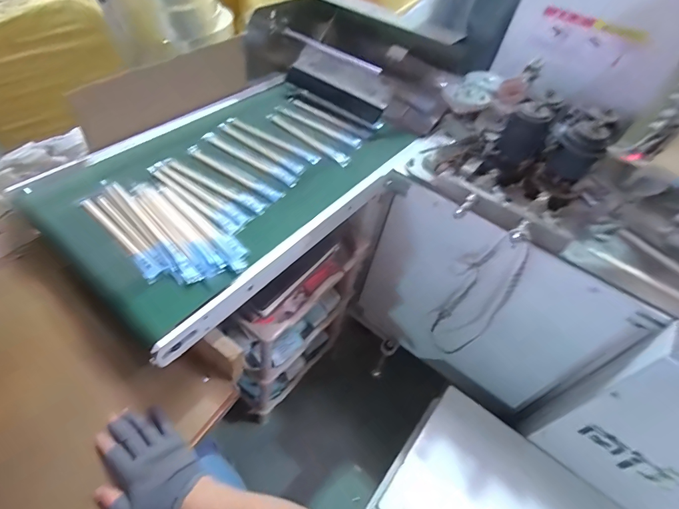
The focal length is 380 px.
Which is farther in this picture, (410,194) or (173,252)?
(410,194)

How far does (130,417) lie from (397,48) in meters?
0.93

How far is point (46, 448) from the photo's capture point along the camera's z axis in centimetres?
47.5

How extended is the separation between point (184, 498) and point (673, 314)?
739 mm

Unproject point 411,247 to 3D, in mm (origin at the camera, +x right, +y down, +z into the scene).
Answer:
(158, -16, 900)

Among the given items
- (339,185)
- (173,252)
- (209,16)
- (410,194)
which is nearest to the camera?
(173,252)

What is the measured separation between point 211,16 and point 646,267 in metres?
1.55

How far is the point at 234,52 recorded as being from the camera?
897 mm

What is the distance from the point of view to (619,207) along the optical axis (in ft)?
2.53

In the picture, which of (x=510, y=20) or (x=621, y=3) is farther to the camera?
(x=510, y=20)

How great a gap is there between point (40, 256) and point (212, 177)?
0.34 meters

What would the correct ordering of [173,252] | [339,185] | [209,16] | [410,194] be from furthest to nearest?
[209,16], [410,194], [339,185], [173,252]

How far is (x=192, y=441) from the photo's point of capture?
50.3cm

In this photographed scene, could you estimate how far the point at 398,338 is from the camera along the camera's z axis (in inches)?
42.23

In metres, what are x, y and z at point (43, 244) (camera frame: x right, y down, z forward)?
(-0.542, -0.018, 0.643)

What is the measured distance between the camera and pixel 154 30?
1.36 metres

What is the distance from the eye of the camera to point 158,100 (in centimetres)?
96.0

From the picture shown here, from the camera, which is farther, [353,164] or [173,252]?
[353,164]

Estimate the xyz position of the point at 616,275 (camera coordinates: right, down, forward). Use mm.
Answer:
(438, 34, 672)

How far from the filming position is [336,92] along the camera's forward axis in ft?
2.80

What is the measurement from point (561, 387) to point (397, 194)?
1.680 feet

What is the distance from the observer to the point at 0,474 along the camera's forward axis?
44.7 centimetres

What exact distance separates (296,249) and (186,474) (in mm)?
349
